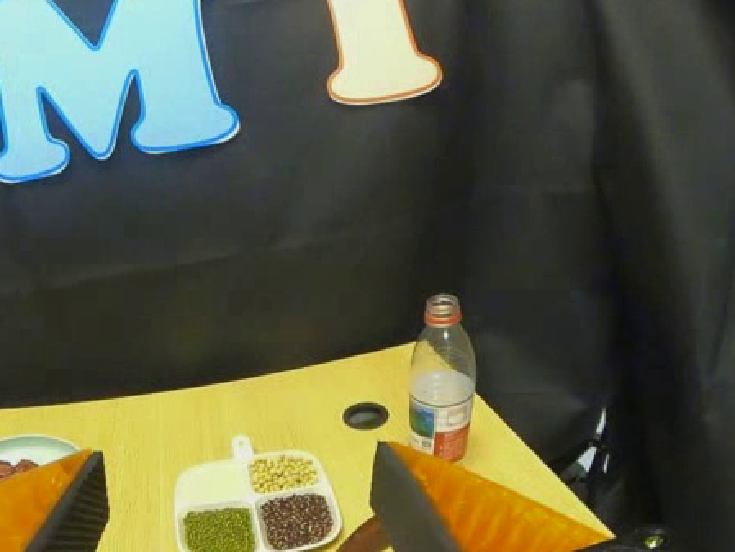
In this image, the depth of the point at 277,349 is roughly 730mm.
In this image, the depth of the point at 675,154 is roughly 599mm.
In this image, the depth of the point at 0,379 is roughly 609mm.
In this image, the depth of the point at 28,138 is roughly 536mm.
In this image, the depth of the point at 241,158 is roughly 637mm.
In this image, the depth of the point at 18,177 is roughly 546mm.
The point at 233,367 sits 718mm from the camera.
